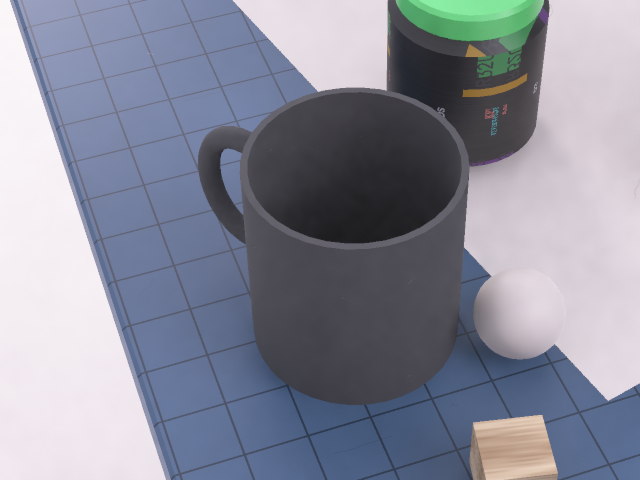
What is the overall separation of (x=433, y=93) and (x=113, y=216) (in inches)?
6.47

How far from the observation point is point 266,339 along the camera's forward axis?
2.084 feet

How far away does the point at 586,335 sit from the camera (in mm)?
657

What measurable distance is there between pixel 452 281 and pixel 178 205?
0.546 feet

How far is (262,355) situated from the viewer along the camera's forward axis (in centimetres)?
65.1

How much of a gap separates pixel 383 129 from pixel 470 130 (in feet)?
0.273

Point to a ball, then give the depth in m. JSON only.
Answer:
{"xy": [519, 313], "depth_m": 0.621}

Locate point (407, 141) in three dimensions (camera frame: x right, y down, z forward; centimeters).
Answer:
(3.7, -4.2, 63.3)

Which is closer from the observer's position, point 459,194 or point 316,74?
point 459,194

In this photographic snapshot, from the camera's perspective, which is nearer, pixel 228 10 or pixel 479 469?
pixel 479 469

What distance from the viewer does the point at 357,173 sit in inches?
25.84

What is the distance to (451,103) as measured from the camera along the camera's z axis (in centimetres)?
69.3

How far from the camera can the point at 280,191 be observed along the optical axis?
0.644 meters

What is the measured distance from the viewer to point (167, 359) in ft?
2.145

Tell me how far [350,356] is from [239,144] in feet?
0.330

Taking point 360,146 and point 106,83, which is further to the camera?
point 106,83

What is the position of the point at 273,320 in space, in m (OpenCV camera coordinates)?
(-0.019, 0.034, 0.617)

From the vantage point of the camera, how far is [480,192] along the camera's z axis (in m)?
0.718
